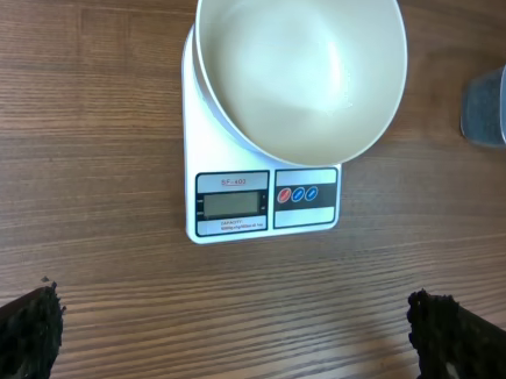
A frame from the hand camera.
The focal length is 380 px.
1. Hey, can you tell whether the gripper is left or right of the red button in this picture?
Left.
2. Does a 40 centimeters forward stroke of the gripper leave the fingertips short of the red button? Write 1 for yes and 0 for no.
0
